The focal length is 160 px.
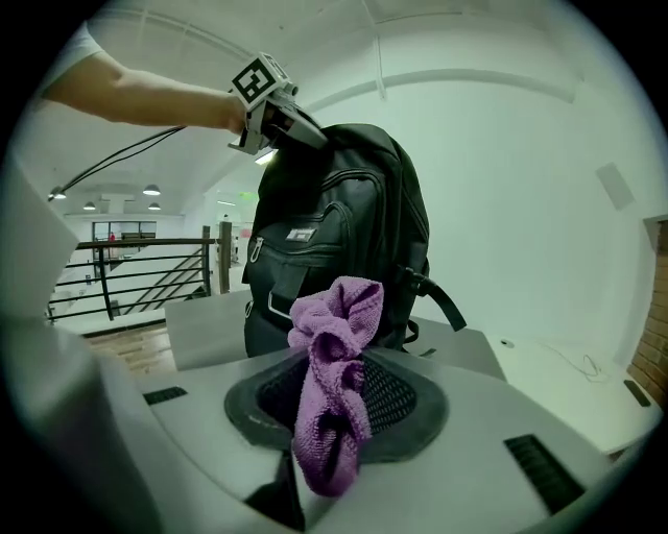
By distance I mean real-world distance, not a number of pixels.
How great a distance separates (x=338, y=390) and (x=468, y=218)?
784mm

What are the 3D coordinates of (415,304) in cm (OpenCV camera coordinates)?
(36.6, 16.9, 68.7)

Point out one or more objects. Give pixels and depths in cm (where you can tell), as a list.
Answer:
- cloth [334, 355]: 9.4 cm
- backpack [339, 225]

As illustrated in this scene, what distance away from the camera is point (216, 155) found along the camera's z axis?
1906mm

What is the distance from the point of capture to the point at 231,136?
1.631m

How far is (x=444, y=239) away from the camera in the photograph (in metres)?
0.612

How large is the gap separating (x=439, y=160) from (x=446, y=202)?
21.5 cm

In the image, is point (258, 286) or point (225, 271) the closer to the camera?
point (258, 286)

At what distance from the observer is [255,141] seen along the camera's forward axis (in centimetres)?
21.5

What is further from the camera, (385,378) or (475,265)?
(475,265)

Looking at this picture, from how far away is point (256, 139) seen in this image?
0.697ft

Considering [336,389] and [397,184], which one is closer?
[336,389]

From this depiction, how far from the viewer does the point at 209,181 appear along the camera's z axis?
7.513ft

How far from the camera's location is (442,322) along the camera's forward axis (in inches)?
24.74

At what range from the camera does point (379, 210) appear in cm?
17.0

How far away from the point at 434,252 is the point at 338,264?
0.645 meters

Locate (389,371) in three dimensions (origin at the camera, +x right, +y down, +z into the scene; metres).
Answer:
(0.027, 0.055, 0.072)

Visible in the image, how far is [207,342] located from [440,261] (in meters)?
0.922
